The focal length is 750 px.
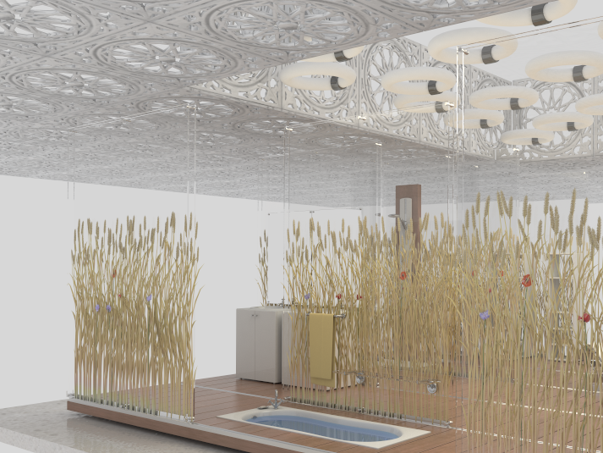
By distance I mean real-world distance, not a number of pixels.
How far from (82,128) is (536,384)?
4.96m

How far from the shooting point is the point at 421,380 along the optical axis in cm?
582

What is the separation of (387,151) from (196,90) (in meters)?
1.74

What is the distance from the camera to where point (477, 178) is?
4.40 m

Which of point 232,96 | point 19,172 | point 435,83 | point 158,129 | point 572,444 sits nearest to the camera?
point 572,444

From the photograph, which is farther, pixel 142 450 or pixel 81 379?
pixel 81 379

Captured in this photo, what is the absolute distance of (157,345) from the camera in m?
6.35

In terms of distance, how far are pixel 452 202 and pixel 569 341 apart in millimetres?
2208

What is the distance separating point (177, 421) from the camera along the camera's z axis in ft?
20.3

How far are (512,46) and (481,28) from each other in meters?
1.53

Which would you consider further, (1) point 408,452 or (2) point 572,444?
(1) point 408,452

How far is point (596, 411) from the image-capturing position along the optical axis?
3.86m

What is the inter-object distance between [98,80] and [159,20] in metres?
1.70

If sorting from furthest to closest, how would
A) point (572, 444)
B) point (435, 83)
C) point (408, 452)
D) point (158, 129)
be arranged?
point (435, 83), point (158, 129), point (408, 452), point (572, 444)

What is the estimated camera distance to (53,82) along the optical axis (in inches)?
250

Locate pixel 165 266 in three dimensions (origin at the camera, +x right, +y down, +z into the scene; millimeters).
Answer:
(-1140, 336, 6323)

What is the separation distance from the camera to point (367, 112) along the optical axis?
844cm

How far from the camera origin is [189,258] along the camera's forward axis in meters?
6.23

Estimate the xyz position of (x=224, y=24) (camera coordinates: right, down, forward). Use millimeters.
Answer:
(-478, -1258, 4771)

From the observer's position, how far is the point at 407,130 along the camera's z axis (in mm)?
6252

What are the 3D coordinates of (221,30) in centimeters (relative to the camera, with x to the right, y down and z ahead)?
(-51, -125, 491)

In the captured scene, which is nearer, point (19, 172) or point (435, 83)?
point (435, 83)

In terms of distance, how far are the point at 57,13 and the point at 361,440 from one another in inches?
143
